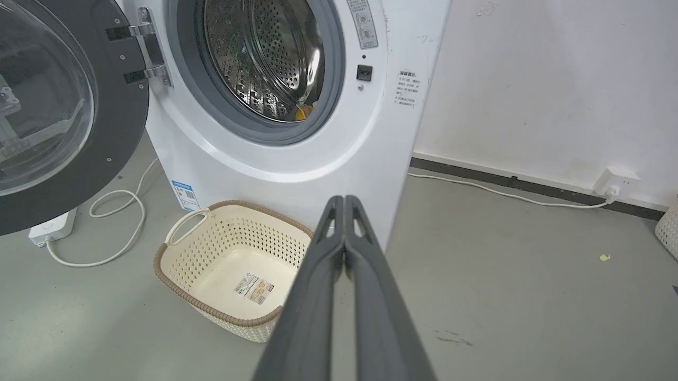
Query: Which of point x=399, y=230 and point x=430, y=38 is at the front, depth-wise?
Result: Point x=430, y=38.
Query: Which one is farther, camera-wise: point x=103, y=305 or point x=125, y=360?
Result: Point x=103, y=305.
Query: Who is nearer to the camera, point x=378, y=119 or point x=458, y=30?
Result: Point x=378, y=119.
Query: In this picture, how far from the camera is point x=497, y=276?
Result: 0.683 meters.
